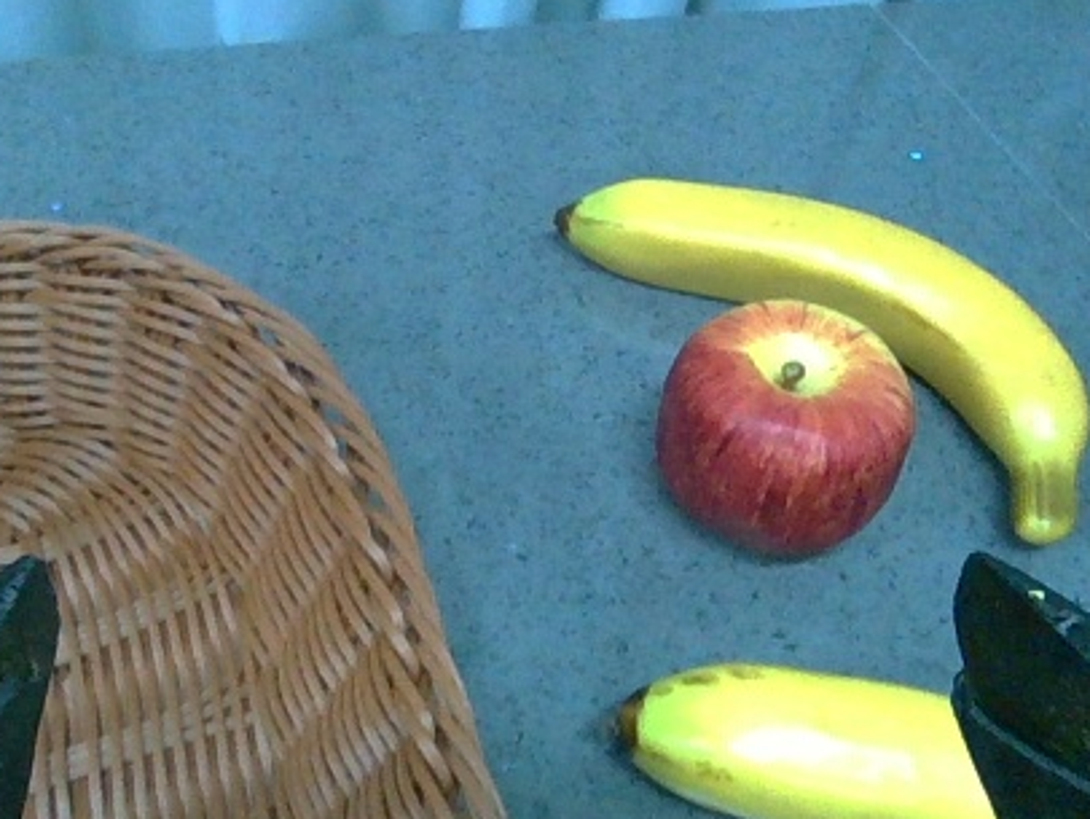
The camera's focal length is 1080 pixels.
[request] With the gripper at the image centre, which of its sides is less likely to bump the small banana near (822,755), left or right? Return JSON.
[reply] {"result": "left"}
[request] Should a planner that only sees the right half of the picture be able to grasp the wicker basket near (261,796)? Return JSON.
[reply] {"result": "no"}
